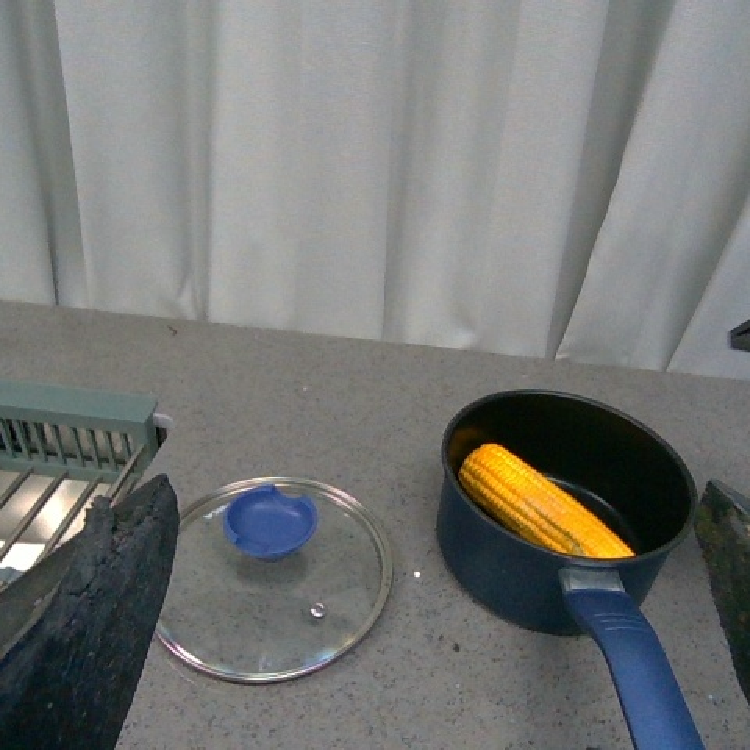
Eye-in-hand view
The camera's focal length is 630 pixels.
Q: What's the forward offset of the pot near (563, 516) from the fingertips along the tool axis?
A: 24 cm
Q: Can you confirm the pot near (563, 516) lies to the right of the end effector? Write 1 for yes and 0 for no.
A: 1
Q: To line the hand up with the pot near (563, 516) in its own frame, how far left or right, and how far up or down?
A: right 12 cm; down 22 cm
